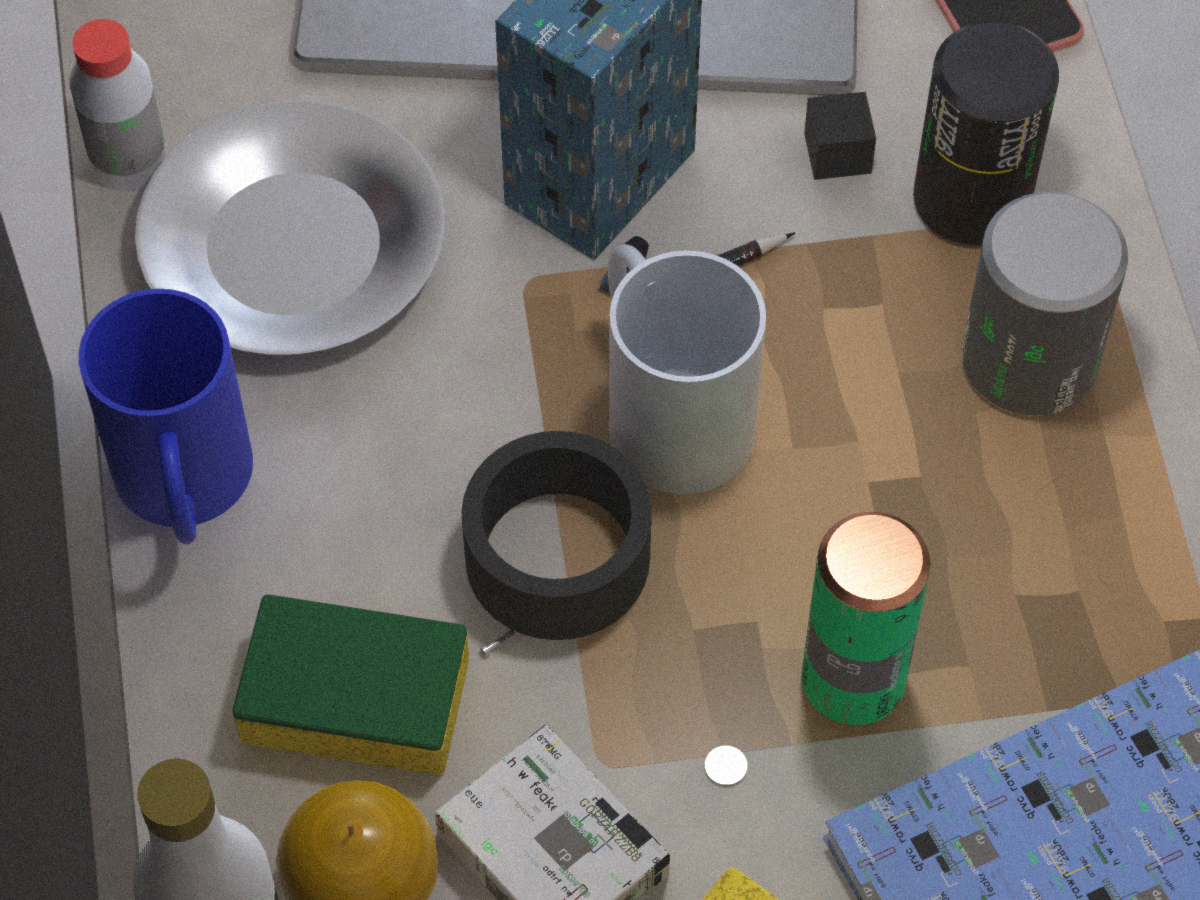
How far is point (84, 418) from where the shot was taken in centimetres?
252.2

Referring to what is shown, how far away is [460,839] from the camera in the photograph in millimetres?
1387

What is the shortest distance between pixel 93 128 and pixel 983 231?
491mm

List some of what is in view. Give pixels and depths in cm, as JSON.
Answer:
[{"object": "coin", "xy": [726, 765], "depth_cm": 143.5}, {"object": "mug", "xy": [160, 371], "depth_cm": 150.7}]

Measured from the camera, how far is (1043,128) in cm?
152.0

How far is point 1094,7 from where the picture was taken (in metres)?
2.753

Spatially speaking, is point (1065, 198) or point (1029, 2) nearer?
point (1065, 198)

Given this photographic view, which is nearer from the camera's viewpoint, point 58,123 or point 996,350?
point 996,350

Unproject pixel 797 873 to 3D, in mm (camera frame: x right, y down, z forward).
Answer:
(97, 208, 1408)

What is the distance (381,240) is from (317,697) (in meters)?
0.297

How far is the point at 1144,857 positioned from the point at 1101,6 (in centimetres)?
151.4

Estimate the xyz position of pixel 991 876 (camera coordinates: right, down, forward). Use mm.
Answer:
(189, 206, 1386)

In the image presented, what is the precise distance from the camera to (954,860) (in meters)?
1.391

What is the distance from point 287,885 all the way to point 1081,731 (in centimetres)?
39.8

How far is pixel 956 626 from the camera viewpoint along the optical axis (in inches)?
58.12

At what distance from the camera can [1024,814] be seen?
1.403 m

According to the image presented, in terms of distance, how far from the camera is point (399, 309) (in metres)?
1.549

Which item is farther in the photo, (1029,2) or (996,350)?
(1029,2)
